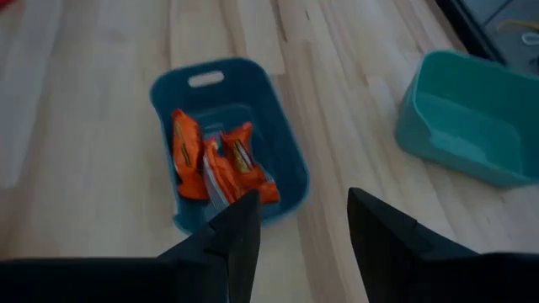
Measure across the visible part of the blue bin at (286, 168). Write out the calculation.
True span ≈ 10.7 cm
Opposite edges: (168, 155), (291, 131)
Span in the image = sqrt((291 - 168)^2 + (155 - 131)^2) = 125 px
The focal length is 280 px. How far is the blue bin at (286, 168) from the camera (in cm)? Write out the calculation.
Depth = focal length * true span / span in the image = 280 * 10.7 / 125 = 24.0 cm
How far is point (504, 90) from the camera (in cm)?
28.5
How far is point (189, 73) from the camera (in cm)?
25.4
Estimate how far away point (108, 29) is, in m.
0.345
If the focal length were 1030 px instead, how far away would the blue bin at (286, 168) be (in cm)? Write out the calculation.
Depth = focal length * true span / span in the image = 1030 * 10.7 / 125 = 88.2 cm
